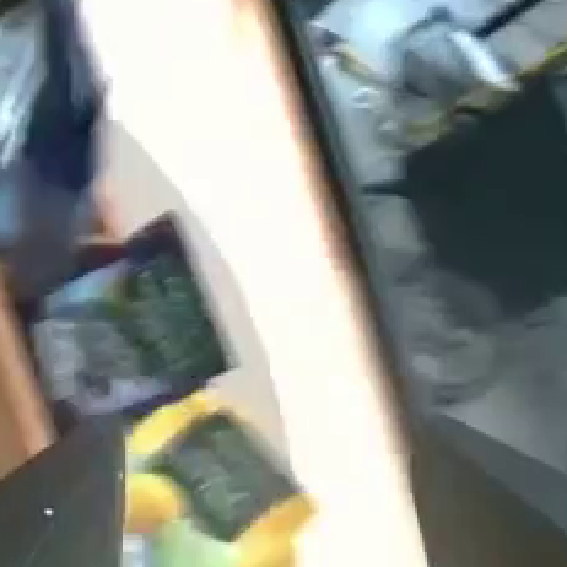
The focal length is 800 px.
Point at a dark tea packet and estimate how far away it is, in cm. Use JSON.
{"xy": [121, 327], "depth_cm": 30.0}
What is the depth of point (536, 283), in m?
2.275
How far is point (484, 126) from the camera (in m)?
2.304
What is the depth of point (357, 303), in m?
0.540
